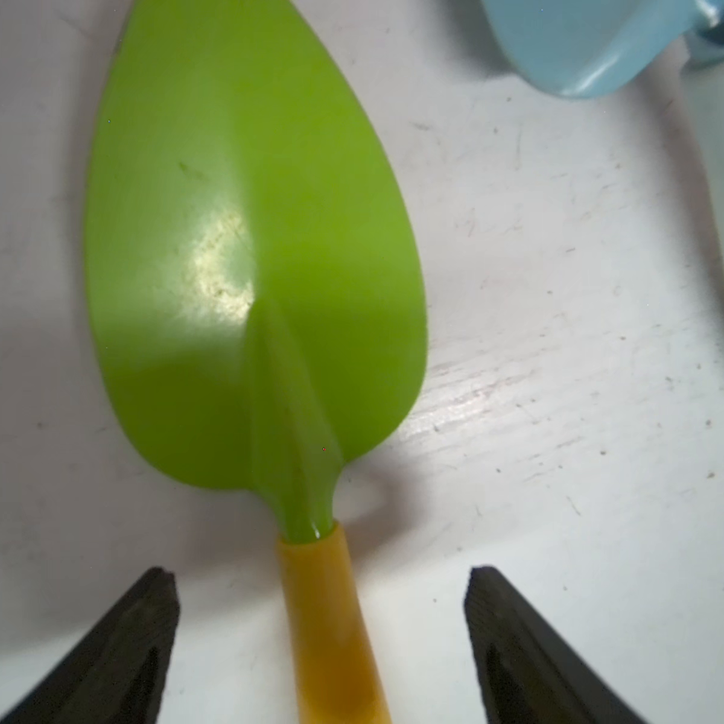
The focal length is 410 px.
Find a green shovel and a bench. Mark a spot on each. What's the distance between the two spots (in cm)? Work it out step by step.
Green shovel: pixel (252, 251), depth ~ 8.3 cm
Bench: pixel (565, 500), depth ~ 11.9 cm
Difference across the image ~ 10.4 cm
Depth difference = 11.9 - 8.3 = 3.6 cm
Straight-line distance = sqrt(difference across the image**2 + depth difference**2) = sqrt(10.4**2 + 3.6**2) = 11.0 cm
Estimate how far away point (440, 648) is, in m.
0.125
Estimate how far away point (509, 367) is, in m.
0.107
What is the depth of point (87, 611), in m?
0.104
